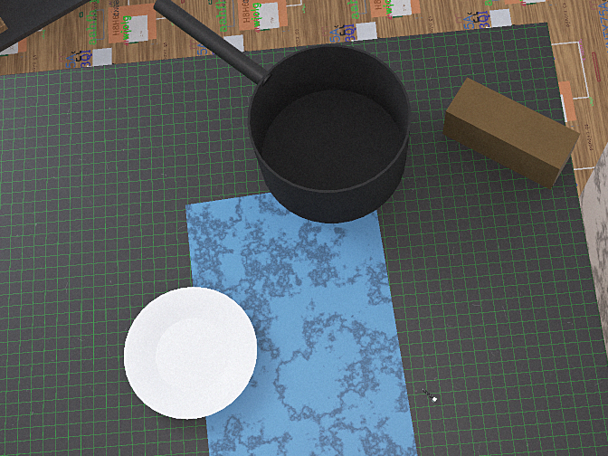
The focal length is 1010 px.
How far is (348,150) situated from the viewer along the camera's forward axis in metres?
1.332

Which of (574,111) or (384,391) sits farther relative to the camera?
(574,111)

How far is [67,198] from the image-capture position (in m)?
1.340

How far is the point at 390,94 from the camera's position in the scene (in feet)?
4.247

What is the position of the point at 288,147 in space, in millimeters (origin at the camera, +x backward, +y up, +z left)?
(-1339, 106, 21)

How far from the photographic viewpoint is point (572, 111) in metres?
2.233

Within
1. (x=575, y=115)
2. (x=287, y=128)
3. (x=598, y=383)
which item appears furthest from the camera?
(x=575, y=115)

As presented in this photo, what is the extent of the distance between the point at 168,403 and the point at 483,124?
0.520 m

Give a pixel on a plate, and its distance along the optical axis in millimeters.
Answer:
(190, 353), 1253 millimeters

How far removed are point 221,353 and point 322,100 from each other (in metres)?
0.367

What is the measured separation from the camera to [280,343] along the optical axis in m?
1.254

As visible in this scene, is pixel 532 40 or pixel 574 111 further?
pixel 574 111

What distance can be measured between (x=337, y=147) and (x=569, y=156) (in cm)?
30.2

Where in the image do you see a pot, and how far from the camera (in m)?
(319, 124), 1.348 m

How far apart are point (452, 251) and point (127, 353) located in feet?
1.401

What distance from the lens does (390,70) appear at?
1.244m

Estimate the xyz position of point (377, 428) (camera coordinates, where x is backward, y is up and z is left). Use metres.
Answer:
(-1.211, -0.241, -0.089)

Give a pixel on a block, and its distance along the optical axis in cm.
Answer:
[509,133], 125.6 cm

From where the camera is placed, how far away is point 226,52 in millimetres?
1257

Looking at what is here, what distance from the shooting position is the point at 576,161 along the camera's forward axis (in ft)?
7.194
